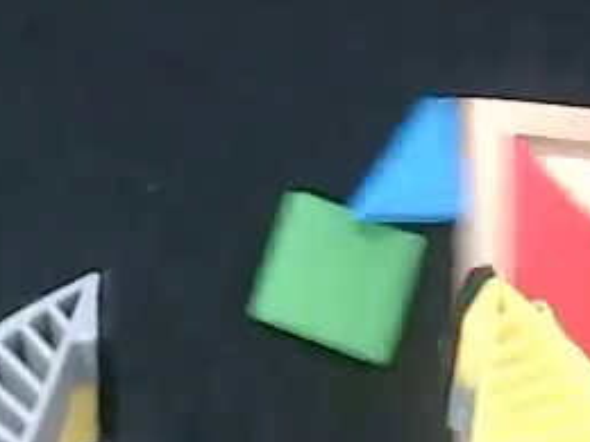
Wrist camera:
The estimated depth of the large red triangle at pixel (570, 266) from the camera is 10in.
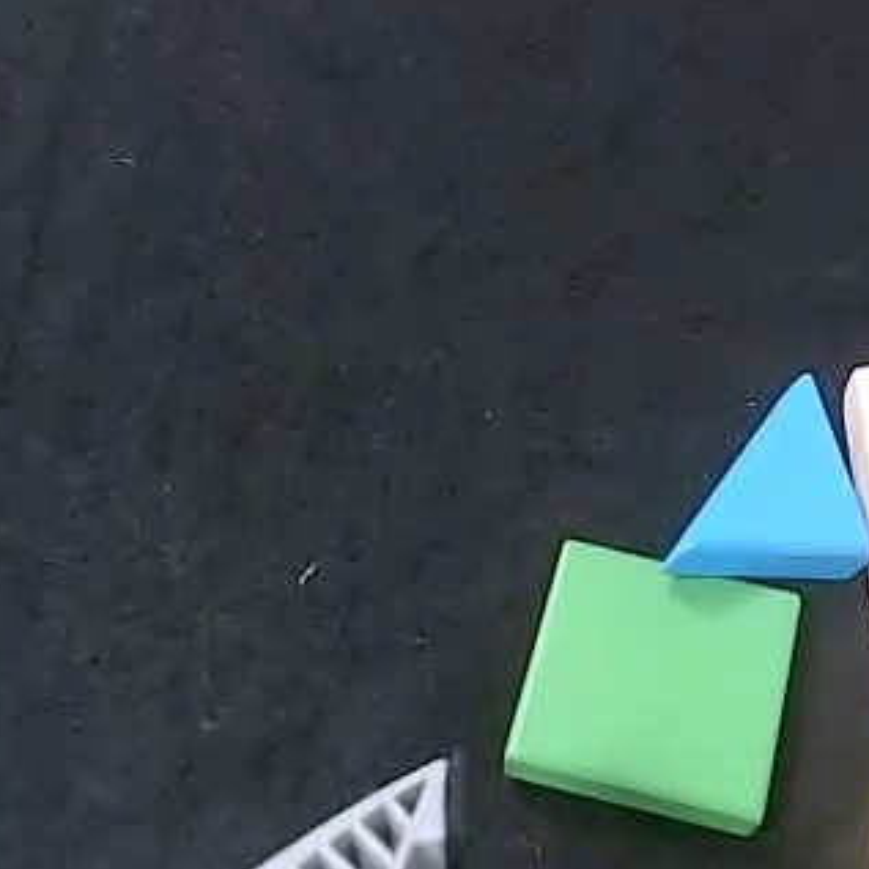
The estimated depth of the blue triangle from the camera is 7in.
